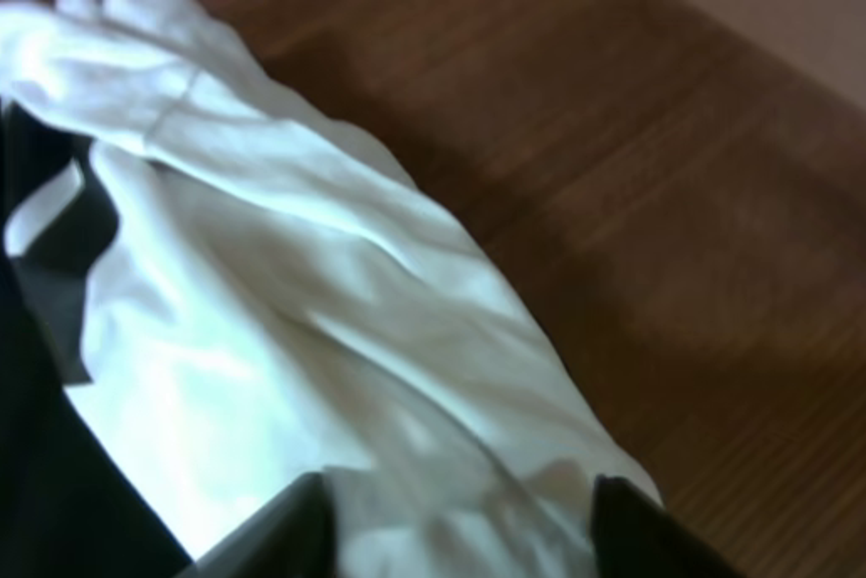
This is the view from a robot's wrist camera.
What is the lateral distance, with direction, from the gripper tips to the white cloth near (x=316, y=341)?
0.032 meters left.

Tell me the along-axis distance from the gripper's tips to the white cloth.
About 0.025 meters.

